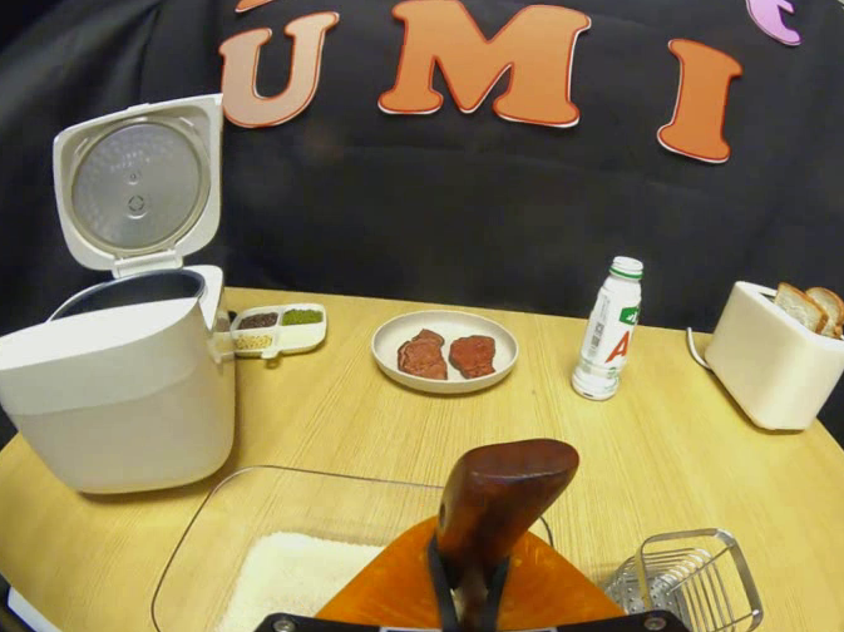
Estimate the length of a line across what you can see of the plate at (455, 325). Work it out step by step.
Actual size ~ 20.5 cm
Edge pixels: (373, 351), (517, 351)
Size in pixels = 517 - 373 = 144 px
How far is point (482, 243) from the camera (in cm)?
76.0
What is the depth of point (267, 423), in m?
0.41
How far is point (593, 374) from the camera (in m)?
0.48
